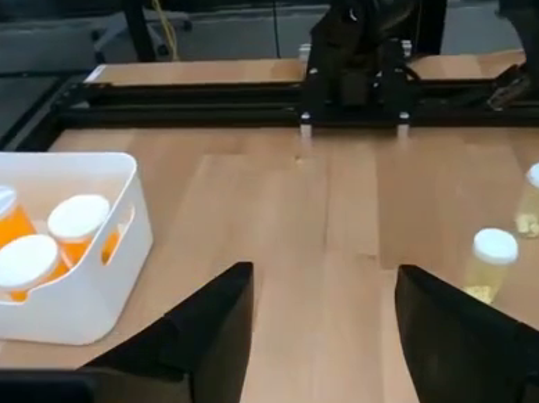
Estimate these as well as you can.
Before I do anything, I need to know how wide the cap near (496, 251) is. I need it in metres. A rough figure will do. Format: JSON -> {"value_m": 0.03}
What's the depth to the cap near (496, 251)? I need it in metres. A rough figure will do. Format: JSON -> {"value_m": 0.29}
The white bin is how far from the camera? I need it in metres. A rough figure will do. Format: JSON -> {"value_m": 0.30}
